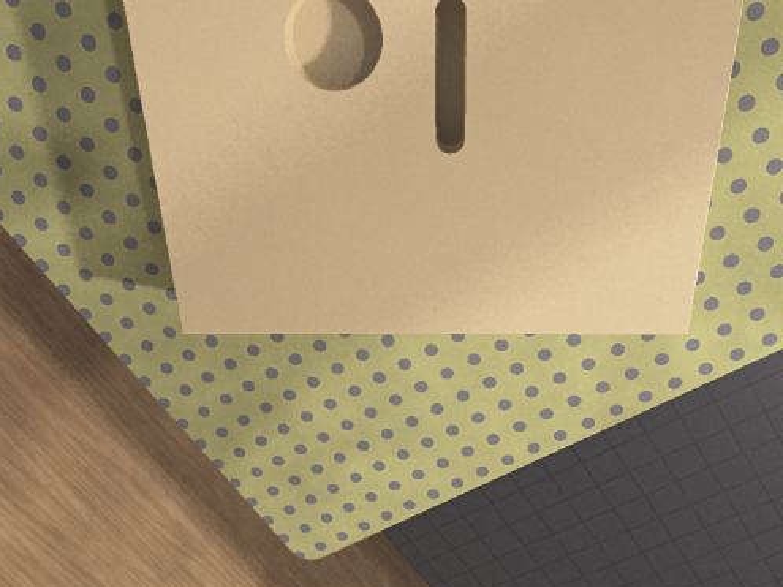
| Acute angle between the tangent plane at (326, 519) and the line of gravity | 90° |
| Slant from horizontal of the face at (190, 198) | 0° |
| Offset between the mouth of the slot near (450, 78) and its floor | 1.6 cm |
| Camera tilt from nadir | 24° |
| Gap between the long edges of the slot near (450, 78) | 1.0 cm |
